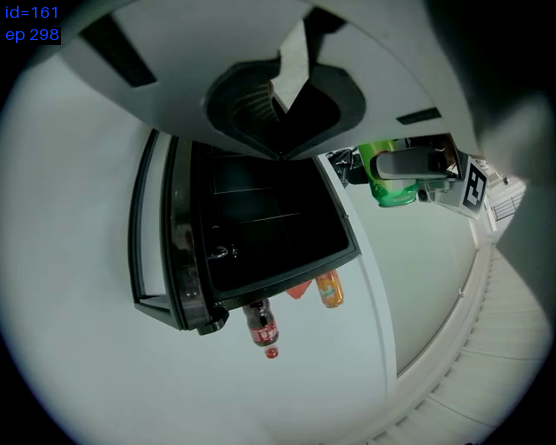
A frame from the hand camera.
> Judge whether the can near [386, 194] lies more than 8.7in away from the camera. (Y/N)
N
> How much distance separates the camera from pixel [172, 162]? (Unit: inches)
7in
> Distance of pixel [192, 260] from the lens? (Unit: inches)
6in
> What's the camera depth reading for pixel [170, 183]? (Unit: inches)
7in
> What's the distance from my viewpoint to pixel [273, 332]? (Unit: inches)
9in
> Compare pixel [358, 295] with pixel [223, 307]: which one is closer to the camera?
pixel [223, 307]
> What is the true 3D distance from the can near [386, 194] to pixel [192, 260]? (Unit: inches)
11in
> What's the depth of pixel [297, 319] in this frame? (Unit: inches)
21in
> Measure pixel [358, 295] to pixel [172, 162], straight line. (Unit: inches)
37in
